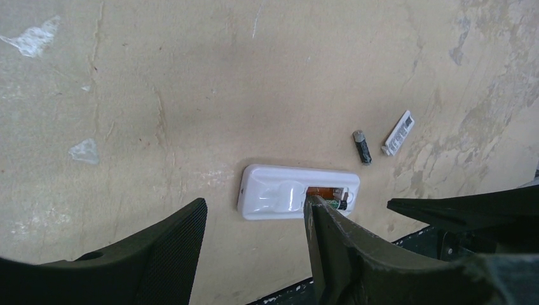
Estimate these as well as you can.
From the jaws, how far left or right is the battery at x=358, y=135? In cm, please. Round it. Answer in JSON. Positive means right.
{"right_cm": 10}
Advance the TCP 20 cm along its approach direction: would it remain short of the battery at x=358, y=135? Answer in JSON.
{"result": false}
